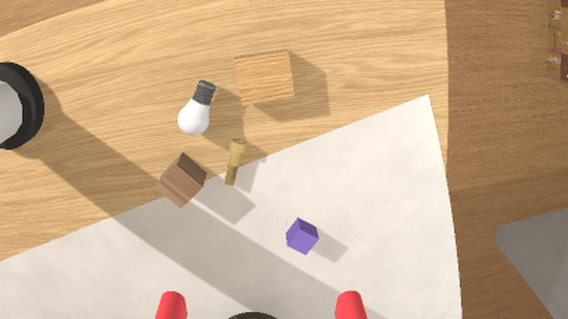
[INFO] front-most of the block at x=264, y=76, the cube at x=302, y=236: The block
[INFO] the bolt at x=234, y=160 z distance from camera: 13.5 inches
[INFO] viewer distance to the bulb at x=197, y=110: 12.3 inches
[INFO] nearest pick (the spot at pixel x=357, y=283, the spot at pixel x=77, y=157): The spot at pixel x=77, y=157
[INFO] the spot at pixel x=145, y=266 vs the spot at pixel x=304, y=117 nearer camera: The spot at pixel x=304, y=117
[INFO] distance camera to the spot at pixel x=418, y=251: 16.4 inches
